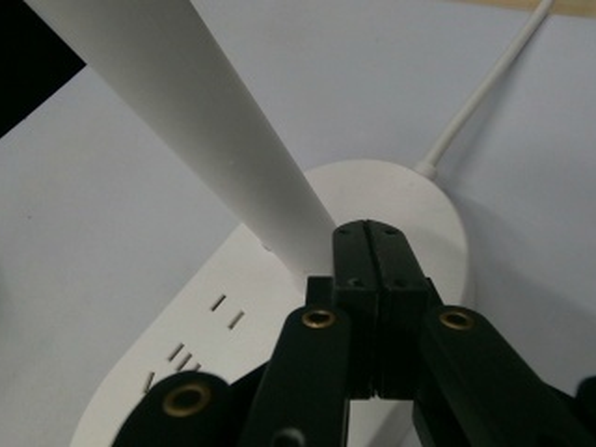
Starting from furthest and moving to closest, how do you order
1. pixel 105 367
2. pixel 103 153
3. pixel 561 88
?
pixel 103 153
pixel 105 367
pixel 561 88

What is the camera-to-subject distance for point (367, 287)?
7.4 cm

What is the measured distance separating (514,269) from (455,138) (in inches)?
2.90

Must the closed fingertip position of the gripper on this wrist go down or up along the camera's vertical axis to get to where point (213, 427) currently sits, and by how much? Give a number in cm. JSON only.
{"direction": "down", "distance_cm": 1.9}

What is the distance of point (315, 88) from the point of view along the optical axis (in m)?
0.260

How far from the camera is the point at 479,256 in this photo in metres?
0.158

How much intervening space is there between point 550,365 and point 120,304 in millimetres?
209

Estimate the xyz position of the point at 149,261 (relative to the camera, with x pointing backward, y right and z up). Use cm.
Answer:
(-23.9, -8.5, -2.2)

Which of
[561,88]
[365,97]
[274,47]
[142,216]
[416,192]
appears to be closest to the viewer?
[416,192]

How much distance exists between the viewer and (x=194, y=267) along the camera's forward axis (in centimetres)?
22.1

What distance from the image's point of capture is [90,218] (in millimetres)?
289

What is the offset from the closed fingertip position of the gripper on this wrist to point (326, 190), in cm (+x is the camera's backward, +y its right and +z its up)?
(-5.7, -0.4, 2.0)

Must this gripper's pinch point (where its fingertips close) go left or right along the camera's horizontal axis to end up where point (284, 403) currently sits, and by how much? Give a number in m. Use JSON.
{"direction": "left", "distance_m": 0.018}

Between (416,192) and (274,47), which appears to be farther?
(274,47)

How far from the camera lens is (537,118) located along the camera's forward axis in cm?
17.8

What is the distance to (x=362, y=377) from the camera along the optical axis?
0.075m

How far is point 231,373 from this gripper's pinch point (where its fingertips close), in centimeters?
6.7

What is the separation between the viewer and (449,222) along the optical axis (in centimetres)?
13.8

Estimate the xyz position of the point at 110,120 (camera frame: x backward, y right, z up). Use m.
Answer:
(-0.355, -0.159, 0.088)

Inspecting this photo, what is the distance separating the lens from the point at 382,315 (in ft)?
0.240

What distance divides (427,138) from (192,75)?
0.149 metres

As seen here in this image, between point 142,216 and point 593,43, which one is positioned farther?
point 142,216

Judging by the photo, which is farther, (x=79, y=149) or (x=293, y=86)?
(x=79, y=149)

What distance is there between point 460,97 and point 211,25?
26.5cm

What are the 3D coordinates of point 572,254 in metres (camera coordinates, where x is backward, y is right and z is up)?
(-0.143, 0.102, -0.011)

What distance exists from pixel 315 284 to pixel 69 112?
399 millimetres
